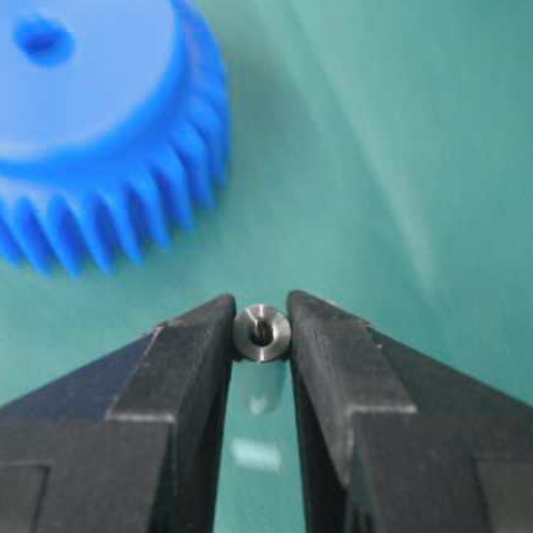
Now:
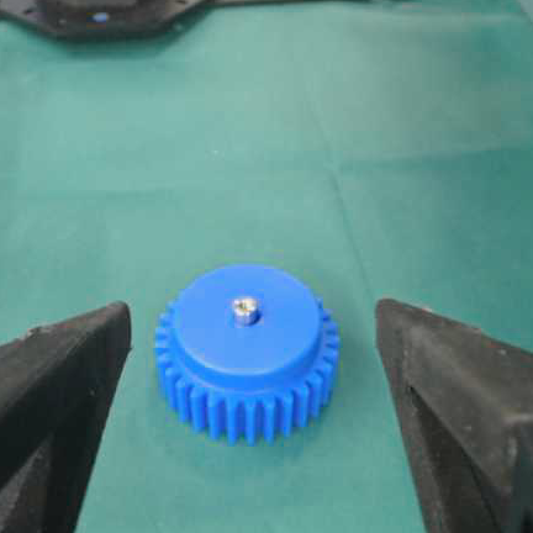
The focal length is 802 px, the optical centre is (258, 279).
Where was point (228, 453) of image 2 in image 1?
[73, 296]
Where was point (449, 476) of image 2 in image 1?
on the gripper
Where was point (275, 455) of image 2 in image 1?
[150, 283]
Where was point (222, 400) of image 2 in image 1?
[33, 209]
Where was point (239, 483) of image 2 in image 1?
[94, 340]
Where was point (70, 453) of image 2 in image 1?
on the gripper
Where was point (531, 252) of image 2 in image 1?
out of view
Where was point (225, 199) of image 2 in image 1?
out of view
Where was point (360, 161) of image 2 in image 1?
out of view
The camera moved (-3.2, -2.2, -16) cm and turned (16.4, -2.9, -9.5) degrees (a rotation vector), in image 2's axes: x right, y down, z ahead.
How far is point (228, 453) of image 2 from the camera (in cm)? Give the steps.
Match in image 1: (73, 296)
Lens distortion: small
Corrected for the turn = (73, 296) rotated by (-16.4, 2.9, 9.5) degrees = (89, 502)
Parallax in x = 89 - 228 = -139 px
Pixels from centre = 89 - 258 = -169 px
Depth = (focal length × move right - pixels from centre × move ahead) / parallax = (802 × (-3.2) - (-169) × (-16)) / (-139) = (-2566.4 - 2704) / (-139) = -5270.4 / (-139) = 37.9 cm
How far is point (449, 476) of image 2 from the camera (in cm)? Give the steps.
Match in image 1: it moves with the camera, so can't triangulate
Depth ≈ 12.6 cm
